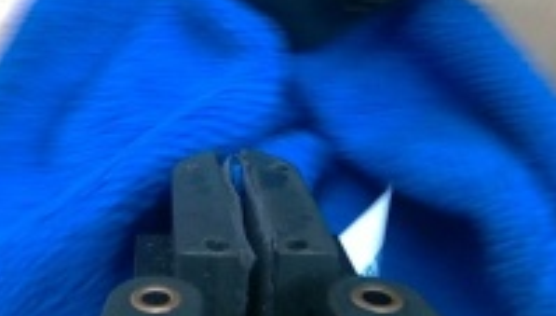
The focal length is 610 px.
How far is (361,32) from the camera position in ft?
0.467

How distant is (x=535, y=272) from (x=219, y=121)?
0.060m

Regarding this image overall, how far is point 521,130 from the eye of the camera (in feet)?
0.444

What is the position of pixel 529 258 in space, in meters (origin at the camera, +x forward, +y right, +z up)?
(0.117, 0.044, -0.018)

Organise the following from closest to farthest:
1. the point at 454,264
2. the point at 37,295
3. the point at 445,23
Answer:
the point at 37,295 → the point at 454,264 → the point at 445,23

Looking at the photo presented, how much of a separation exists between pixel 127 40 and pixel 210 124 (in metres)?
0.038

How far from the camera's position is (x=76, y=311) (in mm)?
83

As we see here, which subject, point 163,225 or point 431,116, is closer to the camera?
point 163,225

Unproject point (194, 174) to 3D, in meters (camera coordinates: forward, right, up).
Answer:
(0.093, -0.013, -0.003)

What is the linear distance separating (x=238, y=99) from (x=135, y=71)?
0.109ft

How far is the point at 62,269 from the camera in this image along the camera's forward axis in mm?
82

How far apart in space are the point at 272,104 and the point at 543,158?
56 mm

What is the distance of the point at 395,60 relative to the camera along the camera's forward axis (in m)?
0.142

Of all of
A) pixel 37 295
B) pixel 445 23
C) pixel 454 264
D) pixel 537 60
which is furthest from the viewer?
pixel 537 60

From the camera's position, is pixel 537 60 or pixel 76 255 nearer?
pixel 76 255

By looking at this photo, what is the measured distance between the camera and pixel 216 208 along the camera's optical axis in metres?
0.086

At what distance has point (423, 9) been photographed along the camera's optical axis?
139 millimetres

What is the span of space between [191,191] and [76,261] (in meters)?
0.019

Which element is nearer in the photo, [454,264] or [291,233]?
[291,233]

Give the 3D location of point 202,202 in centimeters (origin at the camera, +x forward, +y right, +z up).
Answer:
(8.6, -1.1, -0.6)

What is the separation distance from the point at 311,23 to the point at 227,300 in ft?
0.242

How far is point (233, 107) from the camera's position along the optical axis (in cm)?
11.7

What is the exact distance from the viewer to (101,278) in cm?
8.5
